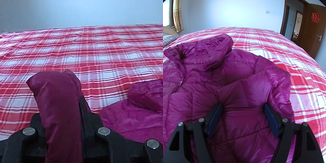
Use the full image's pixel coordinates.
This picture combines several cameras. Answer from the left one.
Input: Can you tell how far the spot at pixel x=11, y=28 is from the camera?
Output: 1985 mm
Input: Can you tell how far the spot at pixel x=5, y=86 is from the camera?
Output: 592 mm
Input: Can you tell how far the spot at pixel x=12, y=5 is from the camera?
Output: 1822 mm
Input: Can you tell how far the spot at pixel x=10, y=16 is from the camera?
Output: 1896 mm
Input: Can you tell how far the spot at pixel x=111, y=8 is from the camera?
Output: 1947 mm
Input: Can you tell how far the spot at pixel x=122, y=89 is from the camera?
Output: 548 mm
